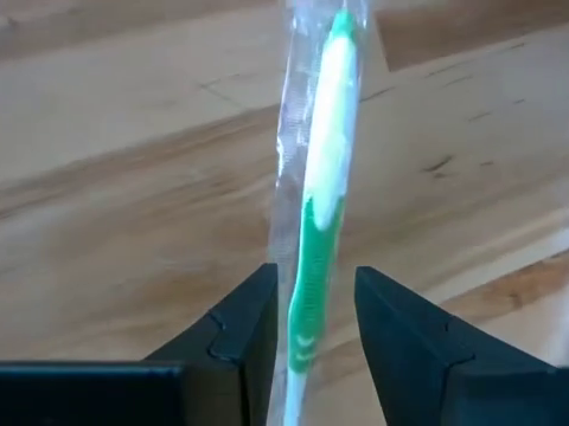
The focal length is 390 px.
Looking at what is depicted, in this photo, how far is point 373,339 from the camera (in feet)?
0.283

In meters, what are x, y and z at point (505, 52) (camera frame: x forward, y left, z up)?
(0.144, -0.083, 0.060)

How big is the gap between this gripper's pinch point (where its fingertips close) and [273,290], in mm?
26

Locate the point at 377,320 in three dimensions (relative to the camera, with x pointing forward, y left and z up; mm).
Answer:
(83, -20, -23)

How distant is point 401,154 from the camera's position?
13.8cm

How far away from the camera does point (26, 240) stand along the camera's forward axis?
0.368ft

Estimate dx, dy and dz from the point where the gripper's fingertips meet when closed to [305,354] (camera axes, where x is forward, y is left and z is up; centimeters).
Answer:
(2.2, 0.2, -2.9)

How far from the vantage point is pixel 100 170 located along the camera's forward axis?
11.5 cm

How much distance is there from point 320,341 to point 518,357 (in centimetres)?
8.6

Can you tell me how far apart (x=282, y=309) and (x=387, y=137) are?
7.0 cm

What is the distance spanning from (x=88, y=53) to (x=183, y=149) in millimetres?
38

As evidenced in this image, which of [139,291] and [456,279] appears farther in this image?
[456,279]

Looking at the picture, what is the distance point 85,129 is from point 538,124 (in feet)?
0.535

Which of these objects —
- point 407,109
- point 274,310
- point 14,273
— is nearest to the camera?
point 274,310

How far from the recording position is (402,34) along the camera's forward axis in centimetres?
13.4

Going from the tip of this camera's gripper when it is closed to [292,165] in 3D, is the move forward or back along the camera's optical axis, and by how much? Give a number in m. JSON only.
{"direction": "forward", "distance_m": 0.019}

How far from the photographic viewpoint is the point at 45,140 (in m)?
0.111

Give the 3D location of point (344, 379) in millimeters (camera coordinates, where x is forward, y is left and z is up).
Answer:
(140, -22, -61)

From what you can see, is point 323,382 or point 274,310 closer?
point 274,310

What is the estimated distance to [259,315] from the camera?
0.235ft

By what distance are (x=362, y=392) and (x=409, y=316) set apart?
0.283 feet

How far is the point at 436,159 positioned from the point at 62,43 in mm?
128

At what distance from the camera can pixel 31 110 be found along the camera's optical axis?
10.9 cm

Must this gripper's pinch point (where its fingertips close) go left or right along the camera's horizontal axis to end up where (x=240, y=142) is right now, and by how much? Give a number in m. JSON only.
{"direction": "left", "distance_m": 0.023}

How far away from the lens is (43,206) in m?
0.112

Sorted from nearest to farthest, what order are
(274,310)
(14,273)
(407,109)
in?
(274,310)
(14,273)
(407,109)
